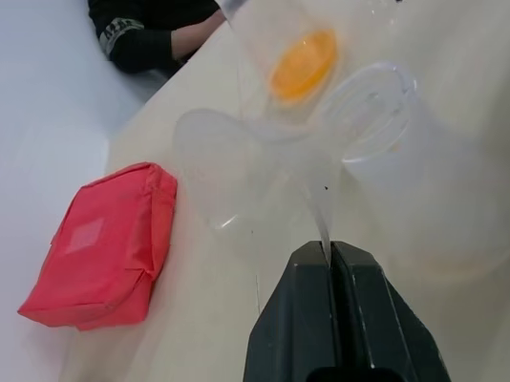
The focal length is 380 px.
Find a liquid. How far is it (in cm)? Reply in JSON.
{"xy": [308, 61], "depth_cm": 41.9}
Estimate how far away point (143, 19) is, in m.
1.005
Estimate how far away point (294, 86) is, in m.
0.425
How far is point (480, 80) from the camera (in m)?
0.274
